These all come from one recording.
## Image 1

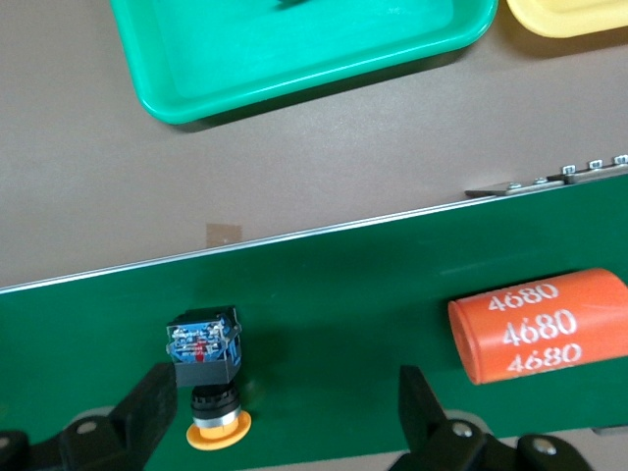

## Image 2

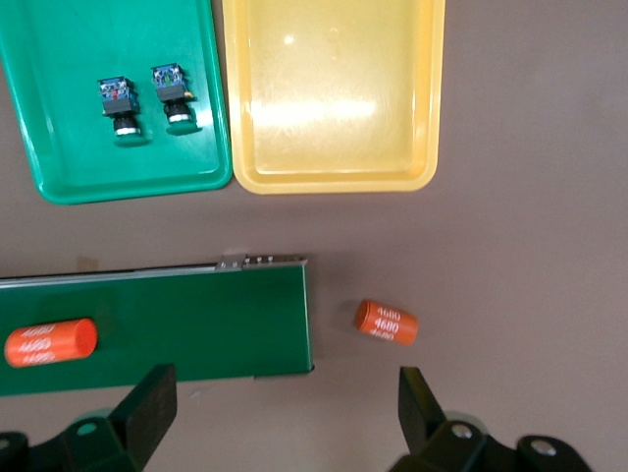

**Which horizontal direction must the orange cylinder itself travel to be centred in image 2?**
right

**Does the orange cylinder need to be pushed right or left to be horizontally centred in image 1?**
left

